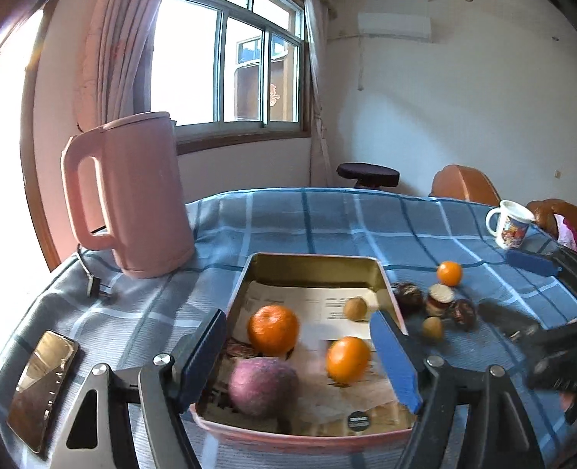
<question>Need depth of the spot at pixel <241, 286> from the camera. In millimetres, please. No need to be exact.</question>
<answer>Somewhere near 222mm.</answer>
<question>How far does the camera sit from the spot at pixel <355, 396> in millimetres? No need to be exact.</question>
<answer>About 152mm from the camera.</answer>
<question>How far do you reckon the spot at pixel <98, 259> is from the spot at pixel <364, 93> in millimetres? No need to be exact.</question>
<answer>approx 2706mm</answer>
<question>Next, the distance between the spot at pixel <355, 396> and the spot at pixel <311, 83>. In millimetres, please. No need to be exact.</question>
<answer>2570mm or so.</answer>
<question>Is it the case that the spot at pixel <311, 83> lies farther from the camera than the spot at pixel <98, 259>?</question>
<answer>Yes.</answer>
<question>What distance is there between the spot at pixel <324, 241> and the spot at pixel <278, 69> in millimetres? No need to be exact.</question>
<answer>The distance is about 2128mm.</answer>
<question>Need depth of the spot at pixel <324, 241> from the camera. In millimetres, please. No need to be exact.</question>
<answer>Maybe 388mm.</answer>
